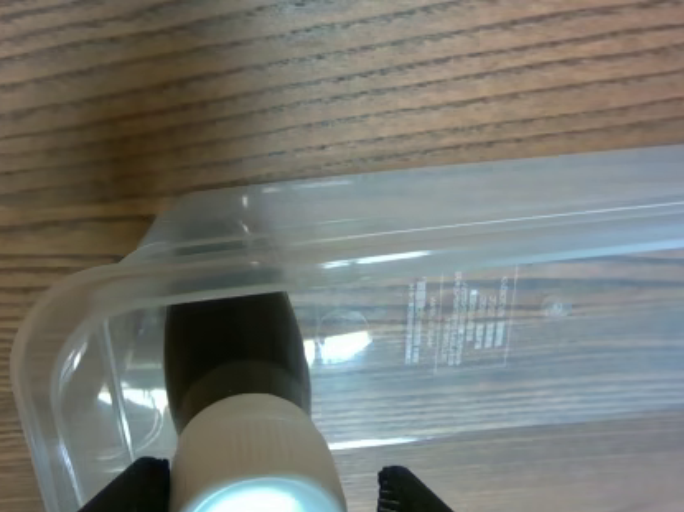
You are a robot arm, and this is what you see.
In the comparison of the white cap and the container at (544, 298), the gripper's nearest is the white cap.
